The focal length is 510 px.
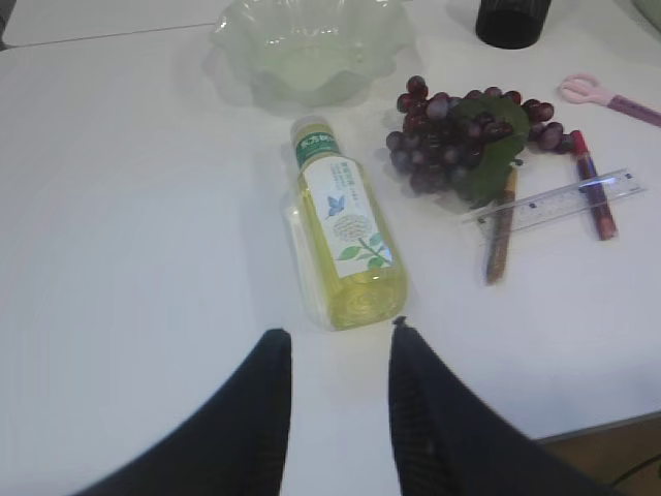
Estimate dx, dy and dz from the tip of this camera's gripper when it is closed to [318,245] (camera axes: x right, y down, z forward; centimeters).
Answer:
(-1.1, -2.1, 25.8)

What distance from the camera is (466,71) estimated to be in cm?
59.2

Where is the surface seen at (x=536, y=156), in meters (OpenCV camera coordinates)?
(0.203, -0.074, 0.503)

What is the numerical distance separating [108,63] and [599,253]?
0.57 metres

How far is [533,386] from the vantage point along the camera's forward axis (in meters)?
0.36

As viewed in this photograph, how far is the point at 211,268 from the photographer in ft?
1.41

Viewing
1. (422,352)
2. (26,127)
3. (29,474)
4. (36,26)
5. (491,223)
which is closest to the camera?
(422,352)

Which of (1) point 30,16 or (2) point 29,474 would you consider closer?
(2) point 29,474

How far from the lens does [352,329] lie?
15.43 inches

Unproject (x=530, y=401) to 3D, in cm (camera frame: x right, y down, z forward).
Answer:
(13.9, 11.8, 35.5)

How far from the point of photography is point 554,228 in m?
0.45

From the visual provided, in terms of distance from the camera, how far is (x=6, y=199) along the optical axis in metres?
0.49

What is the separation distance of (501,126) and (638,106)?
216mm

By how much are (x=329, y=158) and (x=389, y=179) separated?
0.09 meters

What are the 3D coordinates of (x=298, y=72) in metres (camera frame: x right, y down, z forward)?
(-0.037, -0.185, 0.595)

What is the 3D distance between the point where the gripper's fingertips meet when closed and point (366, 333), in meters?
0.27

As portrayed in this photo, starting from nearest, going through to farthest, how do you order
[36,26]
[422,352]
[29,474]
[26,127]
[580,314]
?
[422,352], [29,474], [580,314], [26,127], [36,26]

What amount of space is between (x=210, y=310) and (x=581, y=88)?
1.506 feet

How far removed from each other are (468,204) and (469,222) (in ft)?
0.07

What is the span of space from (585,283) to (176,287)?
33.2 cm

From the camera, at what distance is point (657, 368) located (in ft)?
1.21

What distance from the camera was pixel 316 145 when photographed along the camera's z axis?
0.45m

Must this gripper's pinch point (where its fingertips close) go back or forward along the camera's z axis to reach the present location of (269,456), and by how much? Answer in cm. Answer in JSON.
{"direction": "back", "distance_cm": 3.2}

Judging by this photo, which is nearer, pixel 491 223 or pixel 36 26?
pixel 491 223

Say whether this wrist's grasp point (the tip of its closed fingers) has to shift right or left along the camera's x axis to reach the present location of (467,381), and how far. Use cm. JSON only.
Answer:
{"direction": "right", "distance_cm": 9.6}

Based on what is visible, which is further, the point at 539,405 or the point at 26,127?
the point at 26,127

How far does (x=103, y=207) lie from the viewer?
0.48m
